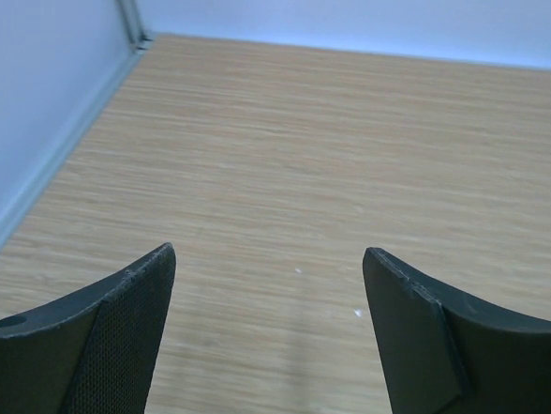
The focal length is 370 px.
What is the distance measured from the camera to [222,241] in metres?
0.348

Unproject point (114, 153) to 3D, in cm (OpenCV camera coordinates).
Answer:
(-18.4, -6.1, 42.4)

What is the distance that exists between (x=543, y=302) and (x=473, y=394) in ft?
1.004

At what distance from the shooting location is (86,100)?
0.515 m

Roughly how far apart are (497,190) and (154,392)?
37.9 cm

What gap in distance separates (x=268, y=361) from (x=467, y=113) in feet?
1.298

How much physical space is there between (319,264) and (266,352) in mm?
91

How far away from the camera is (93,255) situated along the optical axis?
0.338 meters

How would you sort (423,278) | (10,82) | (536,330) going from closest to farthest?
(536,330) < (423,278) < (10,82)

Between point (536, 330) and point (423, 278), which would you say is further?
point (423, 278)

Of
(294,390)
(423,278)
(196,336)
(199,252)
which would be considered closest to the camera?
(423,278)

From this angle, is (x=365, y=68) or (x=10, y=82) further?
(x=365, y=68)

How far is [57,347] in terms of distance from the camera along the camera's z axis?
0.228 feet

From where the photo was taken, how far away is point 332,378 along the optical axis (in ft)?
0.889

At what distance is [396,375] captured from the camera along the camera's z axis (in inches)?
4.47

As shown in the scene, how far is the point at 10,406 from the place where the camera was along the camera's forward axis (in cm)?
6.0

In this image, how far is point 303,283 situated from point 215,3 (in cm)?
48.1

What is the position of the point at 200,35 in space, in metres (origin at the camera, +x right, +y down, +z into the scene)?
(-0.126, -0.287, 0.619)

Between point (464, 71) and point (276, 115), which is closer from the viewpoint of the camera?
point (276, 115)

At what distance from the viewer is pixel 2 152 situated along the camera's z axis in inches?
16.04

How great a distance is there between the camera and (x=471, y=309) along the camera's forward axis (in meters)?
0.084

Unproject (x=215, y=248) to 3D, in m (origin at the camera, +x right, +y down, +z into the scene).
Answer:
(-0.056, 0.038, 0.343)

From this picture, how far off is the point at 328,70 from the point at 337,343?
389 mm
